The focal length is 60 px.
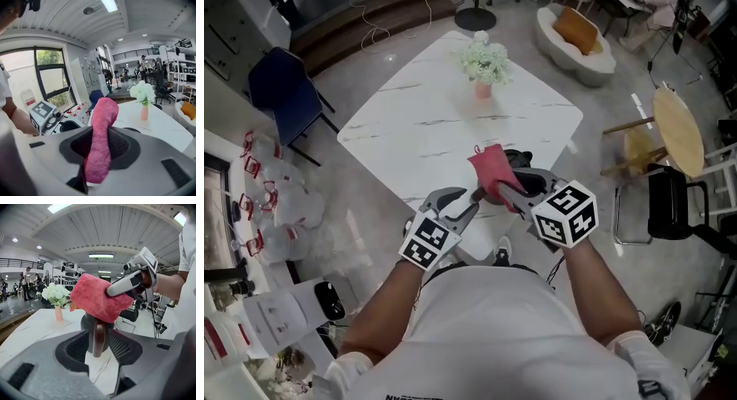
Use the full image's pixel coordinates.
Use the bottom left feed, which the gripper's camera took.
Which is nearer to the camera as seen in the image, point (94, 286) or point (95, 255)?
point (94, 286)

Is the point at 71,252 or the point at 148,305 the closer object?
the point at 71,252

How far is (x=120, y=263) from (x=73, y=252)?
322.9 centimetres

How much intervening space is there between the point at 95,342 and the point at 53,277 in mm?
3097

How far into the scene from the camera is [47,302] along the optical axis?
171.7cm

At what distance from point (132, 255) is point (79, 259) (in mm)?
3392

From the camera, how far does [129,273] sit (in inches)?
6.26

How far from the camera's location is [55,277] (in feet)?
7.08

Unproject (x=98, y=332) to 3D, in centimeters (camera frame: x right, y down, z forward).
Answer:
(0.0, 6.9, 12.2)

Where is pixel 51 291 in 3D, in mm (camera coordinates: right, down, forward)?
(-267, -60, 272)

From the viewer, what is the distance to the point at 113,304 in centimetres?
13.8

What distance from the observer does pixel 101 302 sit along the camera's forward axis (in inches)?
5.09

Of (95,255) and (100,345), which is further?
(95,255)

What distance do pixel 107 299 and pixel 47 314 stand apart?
0.63 meters

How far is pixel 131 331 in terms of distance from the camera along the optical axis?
1335mm

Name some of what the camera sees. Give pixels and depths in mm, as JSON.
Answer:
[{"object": "kettle", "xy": [88, 323], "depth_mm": 179}, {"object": "handle", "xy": [99, 328], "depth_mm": 125}]

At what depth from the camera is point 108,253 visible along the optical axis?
8.188 feet

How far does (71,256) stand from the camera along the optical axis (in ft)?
9.19
